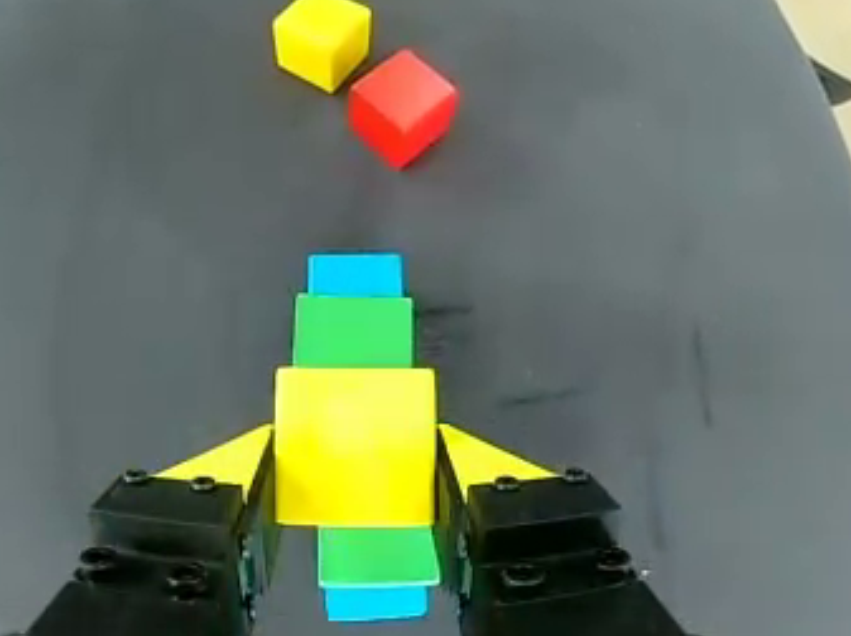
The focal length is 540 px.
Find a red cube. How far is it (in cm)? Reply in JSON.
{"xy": [400, 104], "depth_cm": 19.5}
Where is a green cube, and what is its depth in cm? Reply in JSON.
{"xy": [344, 331], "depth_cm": 13.2}
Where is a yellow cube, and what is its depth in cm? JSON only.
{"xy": [321, 31], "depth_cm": 20.7}
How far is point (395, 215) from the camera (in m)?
0.209
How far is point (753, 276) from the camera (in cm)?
20.7
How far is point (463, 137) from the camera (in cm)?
22.4
